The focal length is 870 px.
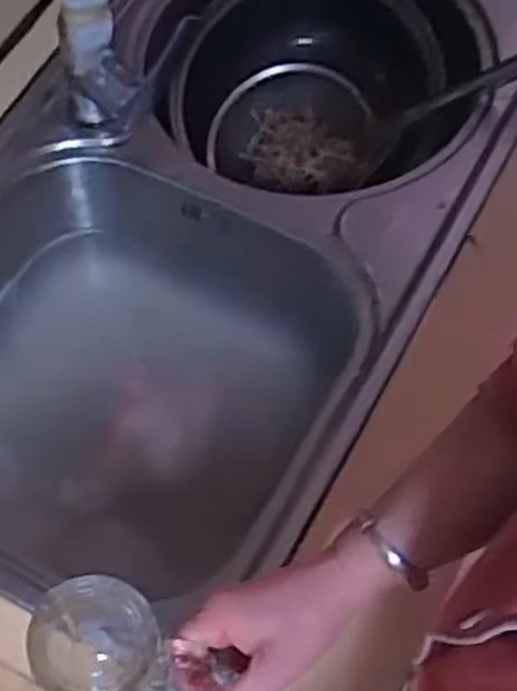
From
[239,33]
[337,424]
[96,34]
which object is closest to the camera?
[96,34]

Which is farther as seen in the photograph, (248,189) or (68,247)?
(68,247)

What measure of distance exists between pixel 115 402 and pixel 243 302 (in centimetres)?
15.5

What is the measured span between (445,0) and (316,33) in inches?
4.99

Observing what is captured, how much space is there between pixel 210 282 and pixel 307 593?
430mm

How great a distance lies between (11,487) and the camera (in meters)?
0.740

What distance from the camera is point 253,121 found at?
0.971m

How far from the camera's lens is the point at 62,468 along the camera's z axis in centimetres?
77.2

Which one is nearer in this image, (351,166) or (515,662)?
(515,662)

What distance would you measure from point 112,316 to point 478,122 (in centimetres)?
38.1

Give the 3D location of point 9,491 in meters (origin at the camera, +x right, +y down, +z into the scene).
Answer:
(-0.218, 0.126, 0.737)

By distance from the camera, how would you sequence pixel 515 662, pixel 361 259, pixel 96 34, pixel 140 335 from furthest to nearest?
pixel 140 335 > pixel 361 259 > pixel 96 34 > pixel 515 662

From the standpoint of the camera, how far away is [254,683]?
470 millimetres

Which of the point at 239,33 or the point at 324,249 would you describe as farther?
the point at 239,33

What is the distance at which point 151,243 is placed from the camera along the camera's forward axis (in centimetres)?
86.7

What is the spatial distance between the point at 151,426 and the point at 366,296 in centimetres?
22.9

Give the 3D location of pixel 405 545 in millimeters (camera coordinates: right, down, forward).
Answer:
(82, 111, 486)

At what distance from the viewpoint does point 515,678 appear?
1.037 ft

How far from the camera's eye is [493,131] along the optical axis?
0.827 m

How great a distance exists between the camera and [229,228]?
81.8 cm

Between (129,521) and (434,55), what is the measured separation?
1.800 feet

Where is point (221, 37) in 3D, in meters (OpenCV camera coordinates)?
(-0.042, -0.315, 0.955)

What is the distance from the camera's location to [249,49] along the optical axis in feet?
3.179
